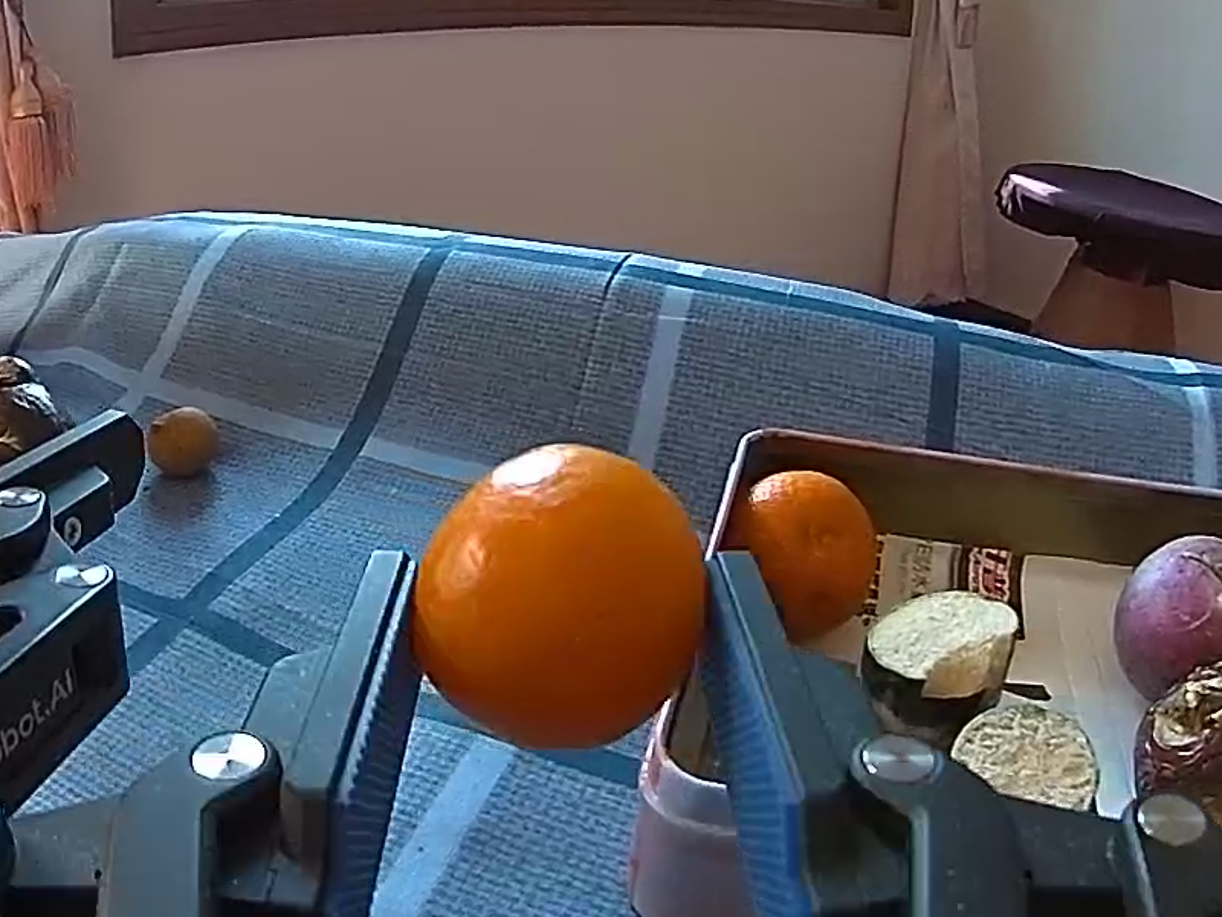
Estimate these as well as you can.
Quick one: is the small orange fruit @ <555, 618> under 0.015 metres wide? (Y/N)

N.

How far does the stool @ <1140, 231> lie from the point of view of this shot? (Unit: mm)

Roughly 1578 millimetres from the viewpoint.

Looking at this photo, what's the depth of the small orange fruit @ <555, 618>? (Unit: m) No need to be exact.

I'd estimate 0.10 metres.

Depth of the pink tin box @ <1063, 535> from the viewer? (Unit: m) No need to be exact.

It's roughly 0.27 metres from the lens.

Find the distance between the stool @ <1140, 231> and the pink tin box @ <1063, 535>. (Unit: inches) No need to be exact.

My estimate is 66 inches.

